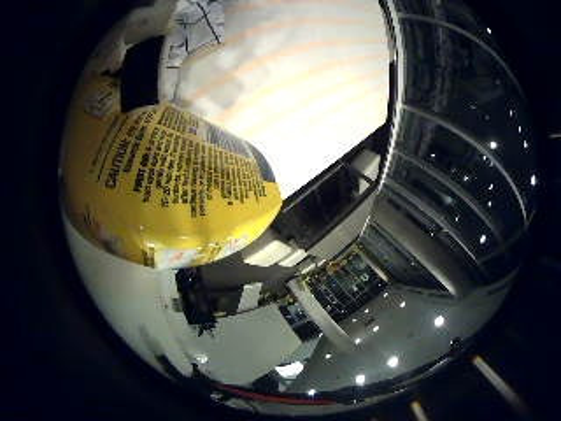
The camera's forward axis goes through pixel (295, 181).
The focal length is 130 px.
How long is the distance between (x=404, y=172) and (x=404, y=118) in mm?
1328

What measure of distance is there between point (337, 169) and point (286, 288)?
17.108 ft

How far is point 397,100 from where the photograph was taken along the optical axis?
664 millimetres

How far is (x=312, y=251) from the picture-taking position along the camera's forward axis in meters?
1.172

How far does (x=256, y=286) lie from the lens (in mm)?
3094

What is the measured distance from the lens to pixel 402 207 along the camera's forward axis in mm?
2836

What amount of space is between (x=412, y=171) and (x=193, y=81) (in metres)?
3.590

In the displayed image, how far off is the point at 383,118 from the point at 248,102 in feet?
2.207

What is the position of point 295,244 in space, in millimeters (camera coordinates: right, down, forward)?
(-60, 1201, 2085)

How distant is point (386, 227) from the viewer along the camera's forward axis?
2.759 m

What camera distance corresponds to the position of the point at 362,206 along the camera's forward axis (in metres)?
1.247

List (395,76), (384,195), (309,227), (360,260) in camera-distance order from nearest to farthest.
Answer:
(395,76)
(309,227)
(384,195)
(360,260)

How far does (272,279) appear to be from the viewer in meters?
3.335

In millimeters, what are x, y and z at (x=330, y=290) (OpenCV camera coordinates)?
(1285, 4746, 4195)

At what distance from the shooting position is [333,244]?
4.996 feet

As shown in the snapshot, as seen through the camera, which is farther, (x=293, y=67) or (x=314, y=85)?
(x=314, y=85)

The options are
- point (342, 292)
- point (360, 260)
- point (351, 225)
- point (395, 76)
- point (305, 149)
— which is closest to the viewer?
point (305, 149)

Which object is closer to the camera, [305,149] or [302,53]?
[302,53]

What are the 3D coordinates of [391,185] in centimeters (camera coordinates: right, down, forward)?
(218.6, 26.4, 272.1)

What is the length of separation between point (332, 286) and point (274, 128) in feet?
20.904

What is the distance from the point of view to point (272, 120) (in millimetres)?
294

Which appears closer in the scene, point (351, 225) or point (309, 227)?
point (351, 225)

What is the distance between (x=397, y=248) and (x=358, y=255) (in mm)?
2109
